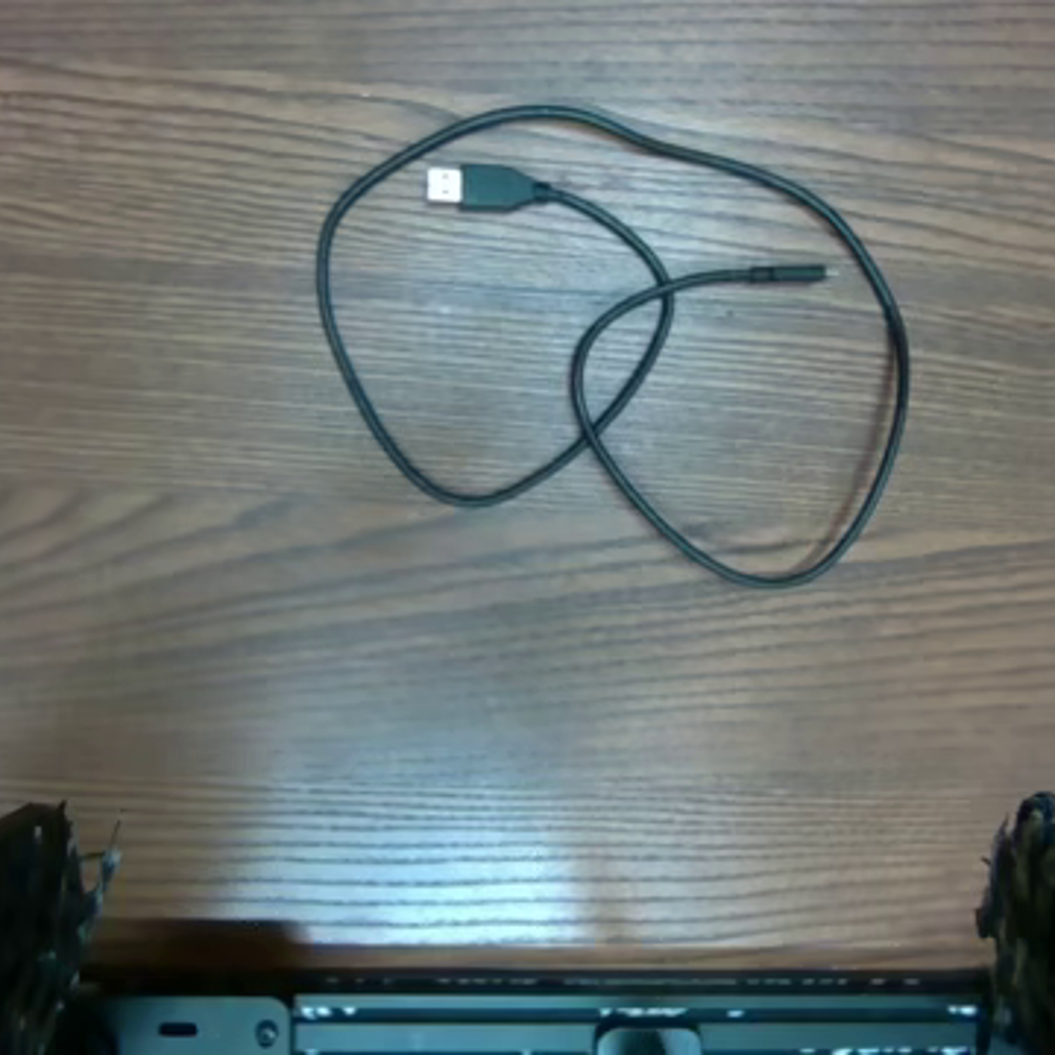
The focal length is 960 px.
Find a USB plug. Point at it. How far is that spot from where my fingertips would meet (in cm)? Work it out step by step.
Where the fingertips would meet: pixel (541, 866), depth ≈ 9.5 cm
USB plug: pixel (485, 189), depth ≈ 36.7 cm
Ahead = object depth - fingertip depth = 36.7 - 9.5 = 27.2 cm
Right of the fingertips ≈ -2.5 cm
Down from the fingertips ≈ -16.5 cm
Distance = √(ahead² + right² + down²) = √(27.2² + (-2.5)² + (-16.5)²) = 31.9 cm
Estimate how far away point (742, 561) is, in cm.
40.5
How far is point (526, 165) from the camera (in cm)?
37.5
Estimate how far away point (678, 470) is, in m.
0.40
